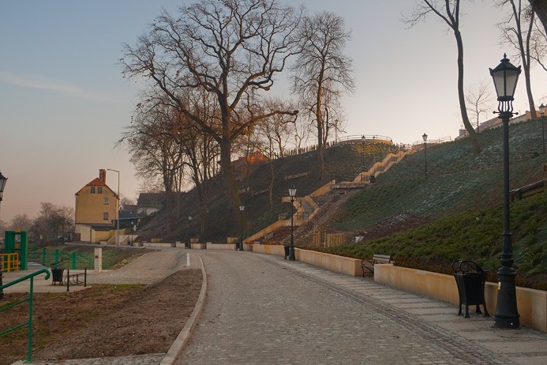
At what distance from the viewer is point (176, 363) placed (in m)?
7.18

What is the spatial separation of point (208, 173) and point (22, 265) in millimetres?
35952

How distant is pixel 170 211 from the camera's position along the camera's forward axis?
6495 cm

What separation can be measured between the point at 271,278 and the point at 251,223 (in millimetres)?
39969

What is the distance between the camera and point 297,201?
2054 inches

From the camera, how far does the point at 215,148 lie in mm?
56610

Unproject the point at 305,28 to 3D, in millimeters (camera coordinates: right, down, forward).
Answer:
(2651, -13029, 45946)

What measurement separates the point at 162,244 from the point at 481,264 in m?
57.3

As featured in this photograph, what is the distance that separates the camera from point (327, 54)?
49364 mm

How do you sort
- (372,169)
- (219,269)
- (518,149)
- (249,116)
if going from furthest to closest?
1. (372,169)
2. (249,116)
3. (518,149)
4. (219,269)

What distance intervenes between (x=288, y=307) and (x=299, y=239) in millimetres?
31767

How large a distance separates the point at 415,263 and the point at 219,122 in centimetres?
3352

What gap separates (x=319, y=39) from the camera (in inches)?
1925

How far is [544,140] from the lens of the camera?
33.6 meters

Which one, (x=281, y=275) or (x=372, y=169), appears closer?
(x=281, y=275)

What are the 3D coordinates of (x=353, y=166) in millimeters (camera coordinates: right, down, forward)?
(10470, -2125, 71426)

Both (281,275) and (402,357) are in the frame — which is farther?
(281,275)

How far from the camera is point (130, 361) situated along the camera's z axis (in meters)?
7.19

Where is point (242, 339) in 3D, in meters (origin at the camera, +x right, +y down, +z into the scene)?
(-0.51, 2.58, 8.84)

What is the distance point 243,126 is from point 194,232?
26.9 meters

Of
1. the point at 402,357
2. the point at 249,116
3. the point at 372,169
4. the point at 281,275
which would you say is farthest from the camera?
the point at 372,169

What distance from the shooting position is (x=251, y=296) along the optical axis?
14911 mm
